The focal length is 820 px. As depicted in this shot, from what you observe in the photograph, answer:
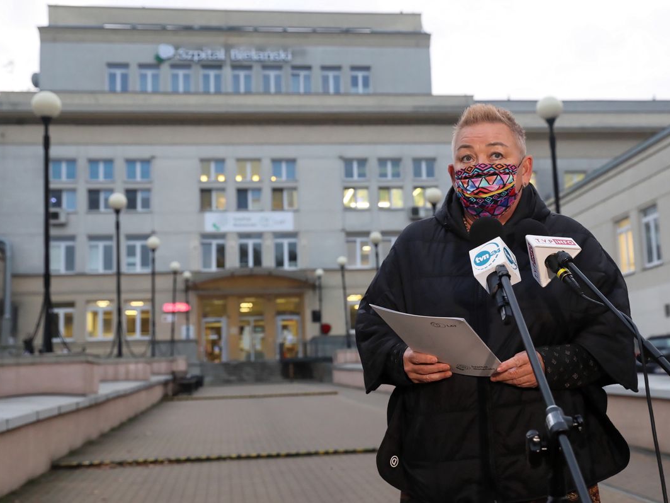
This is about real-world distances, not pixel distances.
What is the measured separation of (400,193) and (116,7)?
22.8 m

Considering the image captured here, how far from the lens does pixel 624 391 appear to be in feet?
31.5

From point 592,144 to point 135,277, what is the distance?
1214 inches

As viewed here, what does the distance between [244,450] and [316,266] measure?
39656 mm

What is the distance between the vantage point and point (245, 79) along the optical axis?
55.1 meters

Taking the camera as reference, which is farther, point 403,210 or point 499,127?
point 403,210

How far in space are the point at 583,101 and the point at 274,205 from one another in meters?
22.9

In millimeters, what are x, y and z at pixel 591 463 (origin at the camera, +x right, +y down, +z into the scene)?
(842, 696, 2677)

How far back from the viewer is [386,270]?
10.2ft

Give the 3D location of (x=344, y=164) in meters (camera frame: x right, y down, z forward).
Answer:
(0.63, -5.54, 52.47)

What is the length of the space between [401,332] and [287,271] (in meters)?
46.9

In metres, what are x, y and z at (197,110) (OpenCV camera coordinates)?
(-8.48, -8.68, 50.69)

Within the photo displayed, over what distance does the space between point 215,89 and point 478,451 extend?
5379 cm

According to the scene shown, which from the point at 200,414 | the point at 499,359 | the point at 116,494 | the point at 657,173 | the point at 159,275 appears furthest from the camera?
the point at 159,275

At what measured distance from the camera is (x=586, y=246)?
2.89 meters

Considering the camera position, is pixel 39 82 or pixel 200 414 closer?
pixel 200 414

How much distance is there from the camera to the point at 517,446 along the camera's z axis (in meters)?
2.68

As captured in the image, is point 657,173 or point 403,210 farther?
point 403,210

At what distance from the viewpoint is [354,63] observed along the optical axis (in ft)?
182

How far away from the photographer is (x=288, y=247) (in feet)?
170

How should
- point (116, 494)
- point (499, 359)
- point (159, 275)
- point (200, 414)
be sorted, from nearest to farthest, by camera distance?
point (499, 359), point (116, 494), point (200, 414), point (159, 275)

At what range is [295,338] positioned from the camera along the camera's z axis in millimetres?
52178

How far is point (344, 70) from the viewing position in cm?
5550
